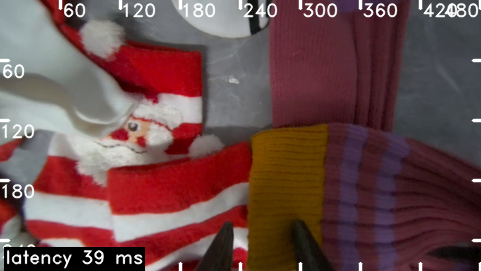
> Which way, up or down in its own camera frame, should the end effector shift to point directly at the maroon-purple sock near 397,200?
up
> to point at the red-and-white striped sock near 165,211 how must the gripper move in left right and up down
left by 4.8cm and up by 1.2cm
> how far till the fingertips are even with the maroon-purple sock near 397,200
0.8cm
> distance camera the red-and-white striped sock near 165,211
9.1cm
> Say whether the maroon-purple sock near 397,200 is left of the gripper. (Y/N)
N
